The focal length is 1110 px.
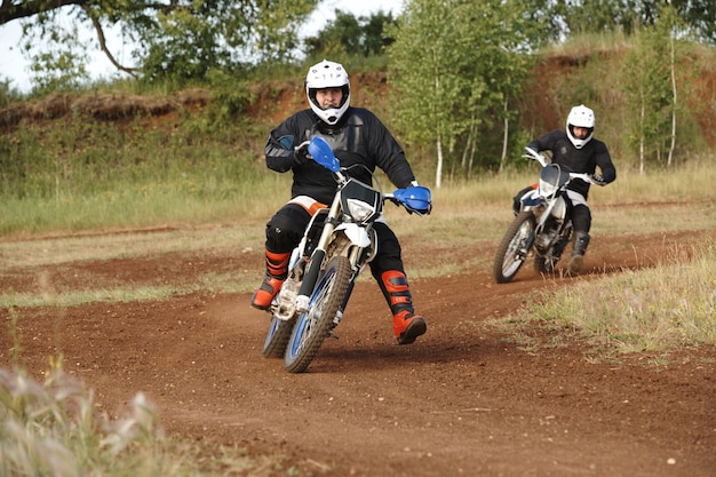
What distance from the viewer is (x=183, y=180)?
2814 cm

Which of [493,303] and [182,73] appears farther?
[182,73]

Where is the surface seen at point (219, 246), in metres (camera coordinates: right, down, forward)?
(-2.25, 0.13, 17.89)

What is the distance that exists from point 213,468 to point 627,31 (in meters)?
41.4

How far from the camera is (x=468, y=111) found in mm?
30125

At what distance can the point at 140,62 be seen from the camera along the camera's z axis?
112 ft

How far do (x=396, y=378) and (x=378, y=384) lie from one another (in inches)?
11.3

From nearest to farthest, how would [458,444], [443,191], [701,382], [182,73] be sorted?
1. [458,444]
2. [701,382]
3. [443,191]
4. [182,73]

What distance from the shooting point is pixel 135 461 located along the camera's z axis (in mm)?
4094

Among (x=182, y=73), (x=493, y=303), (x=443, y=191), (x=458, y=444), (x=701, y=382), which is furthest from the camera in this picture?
(x=182, y=73)

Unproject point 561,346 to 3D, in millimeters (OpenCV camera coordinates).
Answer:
(1531, 811, 8336)

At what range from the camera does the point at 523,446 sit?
5.16 m

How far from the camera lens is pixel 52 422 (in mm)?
5137

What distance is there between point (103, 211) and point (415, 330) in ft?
57.1

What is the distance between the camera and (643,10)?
44.1 m

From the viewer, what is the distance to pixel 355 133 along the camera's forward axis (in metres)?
7.96

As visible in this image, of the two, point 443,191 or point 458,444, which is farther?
point 443,191

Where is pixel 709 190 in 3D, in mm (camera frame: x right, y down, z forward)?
(7803, -1066, 24516)

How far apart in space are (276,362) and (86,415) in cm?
367

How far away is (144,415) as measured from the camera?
4109 mm

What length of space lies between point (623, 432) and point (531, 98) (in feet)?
99.3

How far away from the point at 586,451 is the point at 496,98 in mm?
26000
